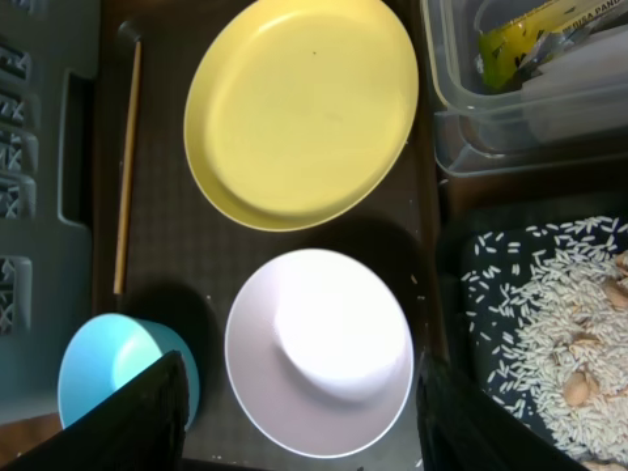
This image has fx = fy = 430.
If the camera swivels sideways, in which direction, left or right, does the brown tray at pixel 198,254 get centred before it is lost?
A: left B: right
A: left

If the two vertical halves of the frame changed places, would the part of the brown tray at pixel 198,254 be found to the right of the centre line?
A: no B: yes
B: yes

